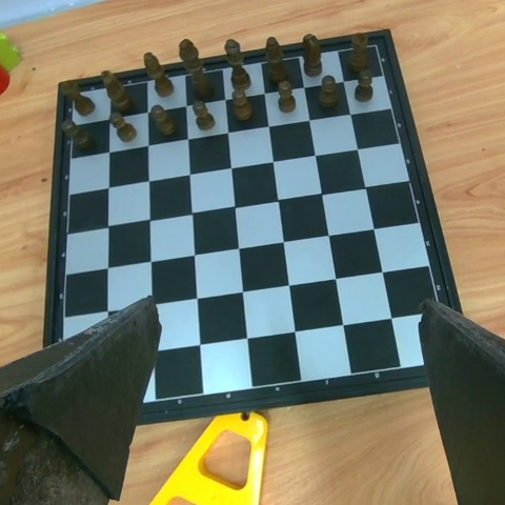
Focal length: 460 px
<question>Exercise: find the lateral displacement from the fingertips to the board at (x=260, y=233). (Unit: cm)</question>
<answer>left: 2.5</answer>
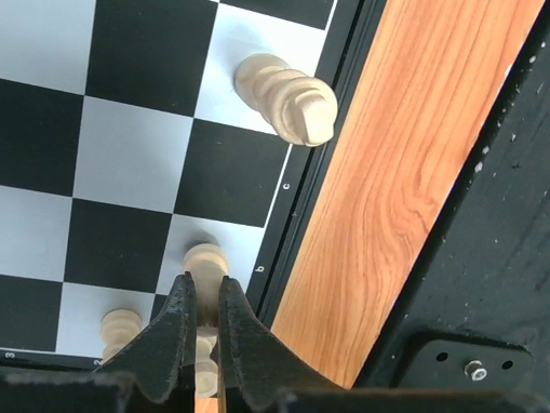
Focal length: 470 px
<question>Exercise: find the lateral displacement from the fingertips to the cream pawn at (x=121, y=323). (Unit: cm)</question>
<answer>left: 3.5</answer>
